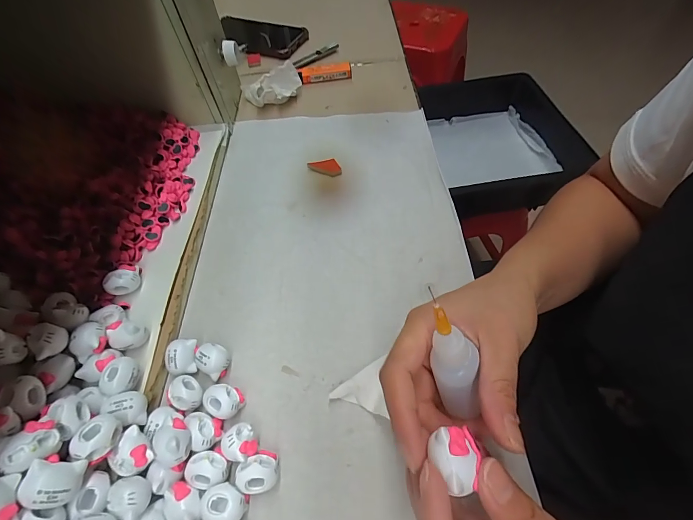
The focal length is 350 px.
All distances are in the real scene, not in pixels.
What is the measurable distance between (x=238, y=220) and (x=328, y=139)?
144mm

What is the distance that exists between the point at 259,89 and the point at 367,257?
0.957 feet

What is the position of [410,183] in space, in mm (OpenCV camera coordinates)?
(65, -78, 351)

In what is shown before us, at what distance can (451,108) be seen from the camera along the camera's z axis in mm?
751

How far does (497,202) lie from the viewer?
0.598 m

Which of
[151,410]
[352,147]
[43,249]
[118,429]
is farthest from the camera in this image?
[352,147]

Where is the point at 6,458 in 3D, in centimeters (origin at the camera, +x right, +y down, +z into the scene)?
(-17.4, 10.2, 17.7)

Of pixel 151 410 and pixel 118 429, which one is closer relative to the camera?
pixel 118 429

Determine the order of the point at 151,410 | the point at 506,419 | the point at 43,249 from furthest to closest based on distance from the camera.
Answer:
the point at 43,249
the point at 151,410
the point at 506,419

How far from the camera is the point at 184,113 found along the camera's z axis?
39.5 centimetres

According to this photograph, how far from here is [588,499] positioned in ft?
0.927

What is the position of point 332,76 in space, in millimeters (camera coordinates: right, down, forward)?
(-20, -255, 481)

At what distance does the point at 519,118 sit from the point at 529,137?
0.057 m

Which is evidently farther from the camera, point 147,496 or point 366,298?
point 366,298

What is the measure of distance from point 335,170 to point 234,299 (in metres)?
0.174

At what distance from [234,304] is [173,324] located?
4.9cm

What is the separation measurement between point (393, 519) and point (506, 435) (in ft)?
0.354

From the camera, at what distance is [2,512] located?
166 mm

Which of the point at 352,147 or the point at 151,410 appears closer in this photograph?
the point at 151,410

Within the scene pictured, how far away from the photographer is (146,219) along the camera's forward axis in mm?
316

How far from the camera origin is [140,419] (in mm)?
226

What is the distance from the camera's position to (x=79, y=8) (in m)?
0.316

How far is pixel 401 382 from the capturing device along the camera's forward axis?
0.162m
